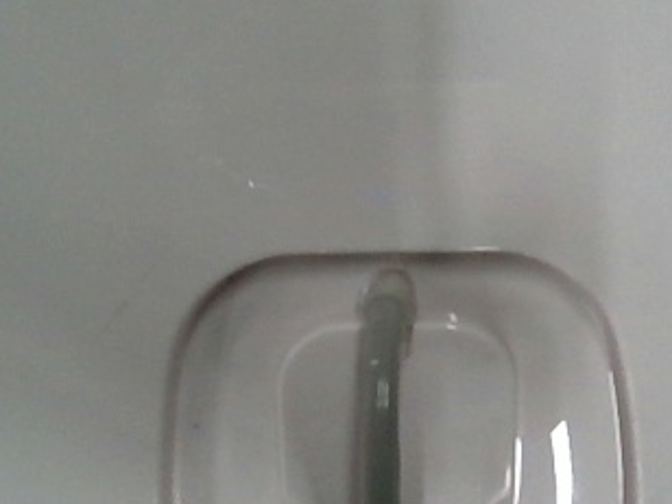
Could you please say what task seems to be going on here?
No task is clearly under way in this photo.
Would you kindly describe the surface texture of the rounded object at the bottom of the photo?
Smooth and glossy
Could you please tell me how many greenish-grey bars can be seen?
There is one greenish-grey bar.
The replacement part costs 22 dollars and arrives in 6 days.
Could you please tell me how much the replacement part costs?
22 dollars
Distance, the thin upright handle at (385, 409) to the spot at pixel (169, 206)?
approx. 0.057 m
What's the camera's distance to the thin upright handle at (385, 409)?
approx. 0.163 m
